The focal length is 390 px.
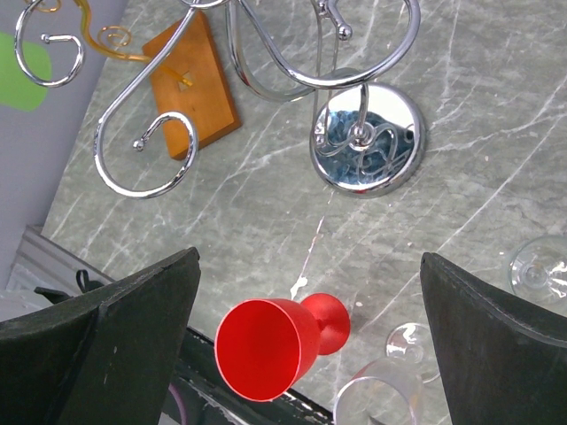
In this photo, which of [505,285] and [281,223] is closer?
[505,285]

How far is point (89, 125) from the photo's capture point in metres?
0.721

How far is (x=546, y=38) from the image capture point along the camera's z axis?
1.320 feet

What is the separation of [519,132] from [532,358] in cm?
42.0

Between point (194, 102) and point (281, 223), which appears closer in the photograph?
point (281, 223)

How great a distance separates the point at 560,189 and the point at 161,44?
1.981ft

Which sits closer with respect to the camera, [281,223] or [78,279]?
[281,223]

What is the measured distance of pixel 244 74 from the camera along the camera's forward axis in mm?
255

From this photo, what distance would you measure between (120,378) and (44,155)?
0.752 m

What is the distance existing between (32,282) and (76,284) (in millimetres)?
112

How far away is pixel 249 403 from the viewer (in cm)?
51.0

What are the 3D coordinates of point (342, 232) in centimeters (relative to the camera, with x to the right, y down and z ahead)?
(7.5, 2.5, 48.2)

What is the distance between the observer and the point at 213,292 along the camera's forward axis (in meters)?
0.557

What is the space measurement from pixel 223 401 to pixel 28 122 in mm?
557

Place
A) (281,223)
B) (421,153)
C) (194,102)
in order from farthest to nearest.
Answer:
(194,102) > (281,223) > (421,153)

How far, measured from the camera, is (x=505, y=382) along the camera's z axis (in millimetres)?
75

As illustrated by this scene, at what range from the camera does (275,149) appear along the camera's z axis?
0.542m

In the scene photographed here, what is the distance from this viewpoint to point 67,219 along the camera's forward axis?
0.713 m

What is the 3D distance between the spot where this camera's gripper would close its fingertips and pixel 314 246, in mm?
350

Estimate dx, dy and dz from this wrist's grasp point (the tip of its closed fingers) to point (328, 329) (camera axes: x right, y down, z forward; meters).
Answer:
(0.044, 0.122, 0.305)

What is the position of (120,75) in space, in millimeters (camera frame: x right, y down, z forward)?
(-284, -240, 701)

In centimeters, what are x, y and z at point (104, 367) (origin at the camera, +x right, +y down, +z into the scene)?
(-4.0, 3.5, 9.0)

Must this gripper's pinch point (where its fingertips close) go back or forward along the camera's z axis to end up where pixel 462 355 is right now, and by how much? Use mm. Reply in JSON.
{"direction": "back", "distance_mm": 50}

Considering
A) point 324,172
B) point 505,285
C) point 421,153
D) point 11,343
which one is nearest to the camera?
point 11,343

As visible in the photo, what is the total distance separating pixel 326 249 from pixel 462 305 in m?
0.390

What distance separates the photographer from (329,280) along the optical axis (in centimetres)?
48.3

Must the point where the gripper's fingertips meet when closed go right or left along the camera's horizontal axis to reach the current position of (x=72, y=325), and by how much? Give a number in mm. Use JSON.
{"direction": "left", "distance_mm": 51}
